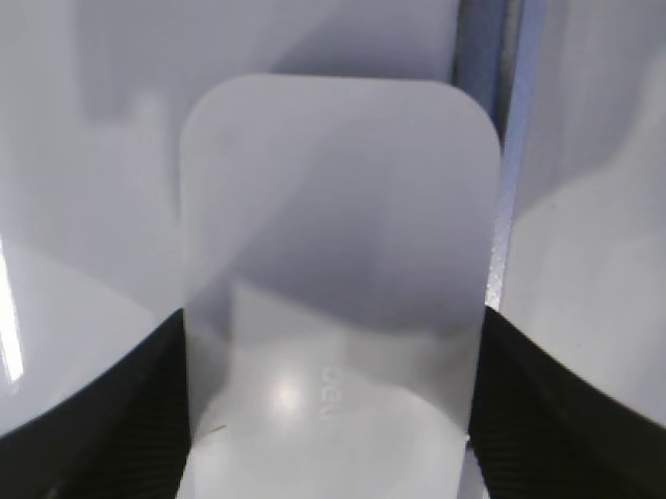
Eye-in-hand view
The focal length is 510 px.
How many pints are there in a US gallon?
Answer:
There are eight US pints in a US gallon.
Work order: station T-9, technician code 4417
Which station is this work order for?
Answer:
The work order is for station T-9.
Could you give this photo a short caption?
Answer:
Pale rounded object between black gripper fingers
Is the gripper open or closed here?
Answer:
Open, with its fingers apart
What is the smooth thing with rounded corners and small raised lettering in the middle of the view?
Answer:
It's a pale, block-like object that looks like a whiteboard eraser, though I can't be certain.
pixel (187, 173) further than 6.1 cm from cam
Answer in JSON.
Answer:
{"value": true}
How far back from the lens is the eraser located at (339, 240), in centimeters? Answer in JSON.
Answer:
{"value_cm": 10.0}
